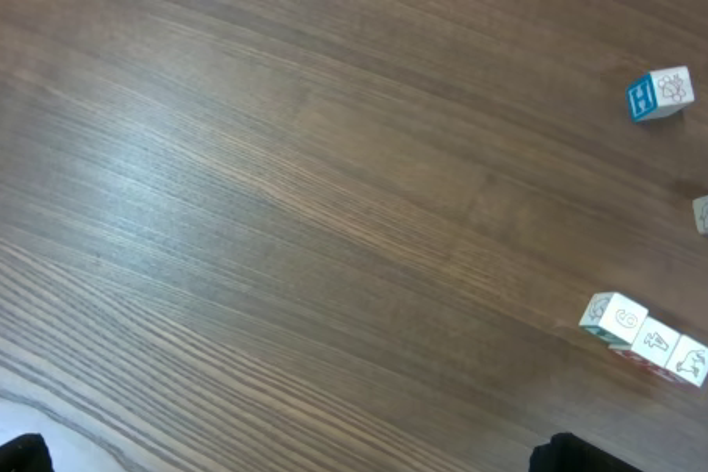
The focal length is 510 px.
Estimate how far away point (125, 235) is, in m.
0.415
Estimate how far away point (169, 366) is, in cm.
40.6
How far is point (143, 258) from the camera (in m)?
0.413
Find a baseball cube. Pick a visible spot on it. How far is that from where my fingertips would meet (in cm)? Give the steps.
Where the fingertips would meet: at (295, 462), depth ≈ 9.5 cm
Baseball cube: at (660, 94), depth ≈ 40.0 cm
Forward = object depth - fingertip depth = 40.0 - 9.5 = 30.5 cm
Right of the fingertips ≈ 28.7 cm
Down from the fingertips ≈ -18.4 cm
Total distance = sqrt(forward^2 + right^2 + down^2) = sqrt(30.5^2 + 28.7^2 + (-18.4)^2) = 45.7 cm
